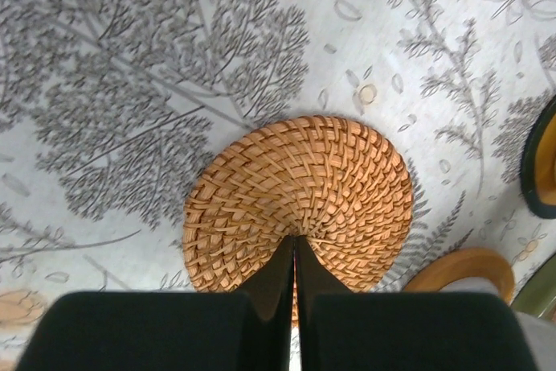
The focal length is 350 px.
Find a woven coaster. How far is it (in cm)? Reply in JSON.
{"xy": [309, 179], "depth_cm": 14.3}
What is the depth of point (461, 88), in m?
0.154
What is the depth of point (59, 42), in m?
0.102
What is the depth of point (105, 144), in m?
0.117
